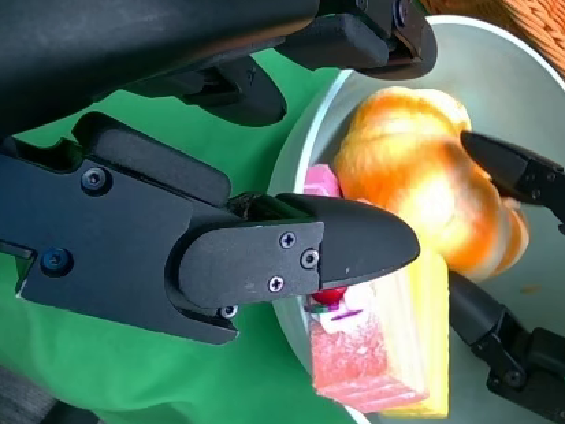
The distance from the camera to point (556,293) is 293 mm.
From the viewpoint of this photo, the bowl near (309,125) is 227 mm away.
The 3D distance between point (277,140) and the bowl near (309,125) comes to 71 mm.
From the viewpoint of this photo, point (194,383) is 267 mm away.
